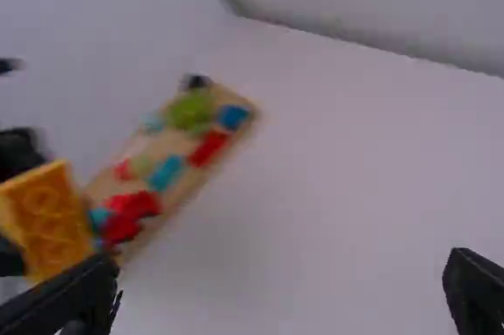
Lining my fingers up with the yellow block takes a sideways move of 118 mm to the left.
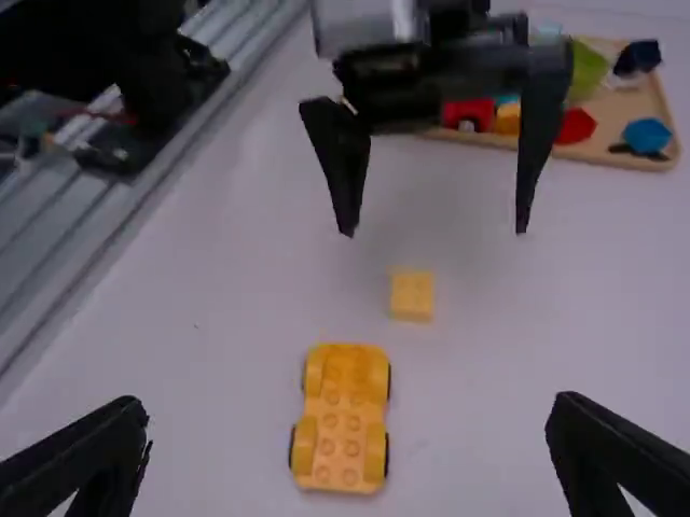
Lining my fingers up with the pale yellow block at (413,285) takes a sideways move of 51 mm to the right.
